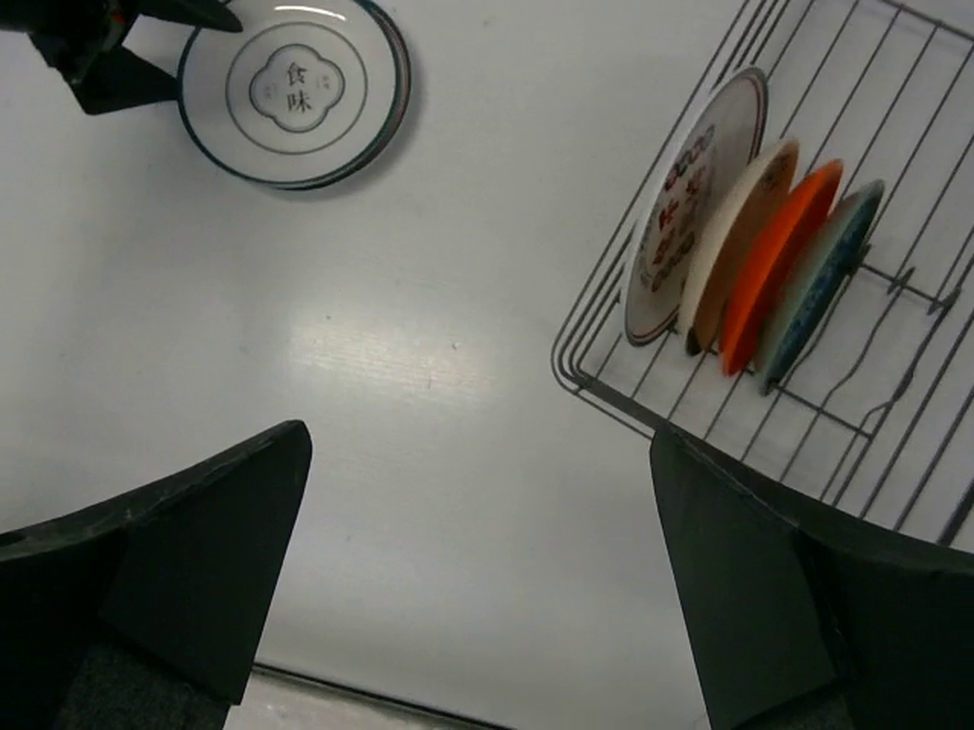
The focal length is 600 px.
What's the distance from my viewpoint to the cream plate near column 722, row 143?
About 382 mm.
How far is the cream plate near column 722, row 143 displaced sideways from the gripper fingers?
Close to 147 mm right.
how far r the fingers from the orange plate near column 802, row 213
Around 271 mm to the orange plate near column 802, row 213.
